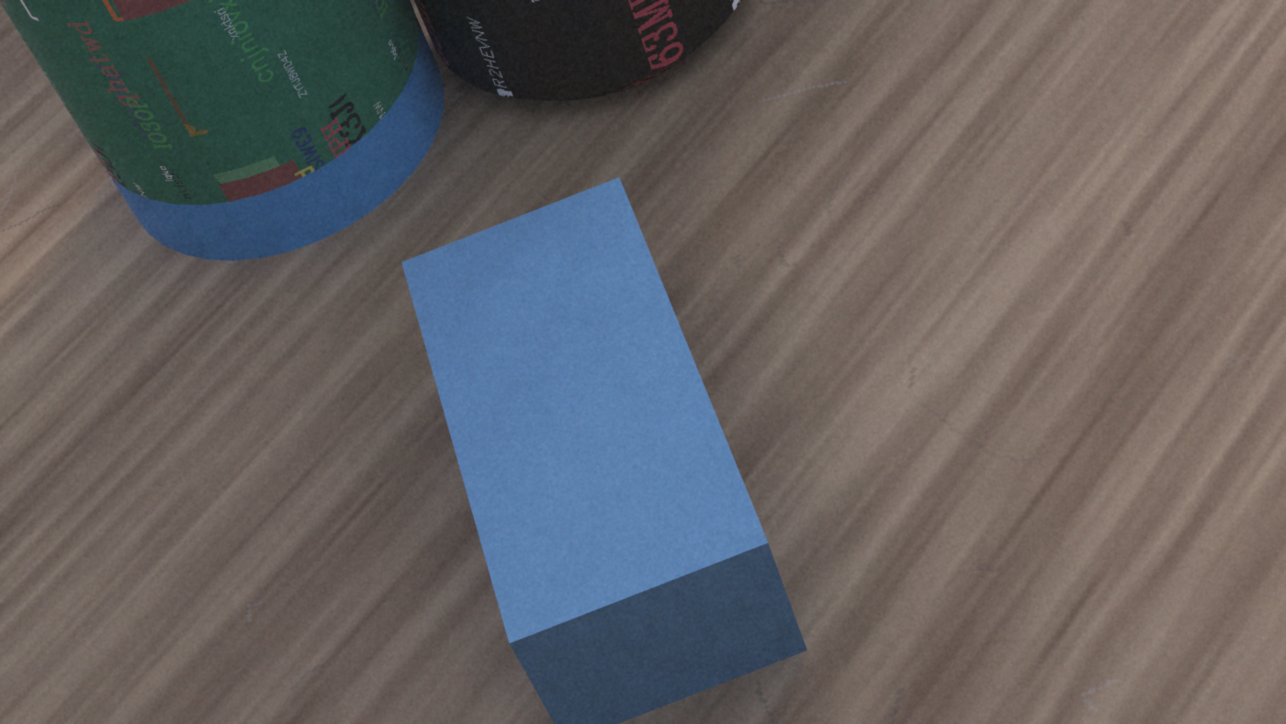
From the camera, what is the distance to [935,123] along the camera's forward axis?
1.176 ft

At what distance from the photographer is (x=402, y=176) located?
0.383 metres

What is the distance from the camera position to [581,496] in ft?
0.953

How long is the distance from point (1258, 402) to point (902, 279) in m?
0.061

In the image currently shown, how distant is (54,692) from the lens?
328 millimetres

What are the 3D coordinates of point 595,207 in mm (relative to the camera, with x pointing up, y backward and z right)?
(24, -327, -7)

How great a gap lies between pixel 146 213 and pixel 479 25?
0.071 meters

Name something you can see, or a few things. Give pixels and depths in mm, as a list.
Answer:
- block [596, 464]: 294 mm

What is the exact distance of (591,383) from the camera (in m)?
0.304

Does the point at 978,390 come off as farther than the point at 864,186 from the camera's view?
No

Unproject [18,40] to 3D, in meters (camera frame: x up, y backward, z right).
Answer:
(0.068, -0.444, -0.133)

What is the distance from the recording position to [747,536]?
0.279m

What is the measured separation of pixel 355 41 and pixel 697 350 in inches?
3.25

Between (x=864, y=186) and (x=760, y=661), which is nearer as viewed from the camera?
(x=760, y=661)

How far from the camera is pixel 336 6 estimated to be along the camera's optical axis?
0.355 meters

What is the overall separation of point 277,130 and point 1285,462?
0.575 ft

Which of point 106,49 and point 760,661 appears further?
point 106,49

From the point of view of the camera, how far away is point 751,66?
0.380 m
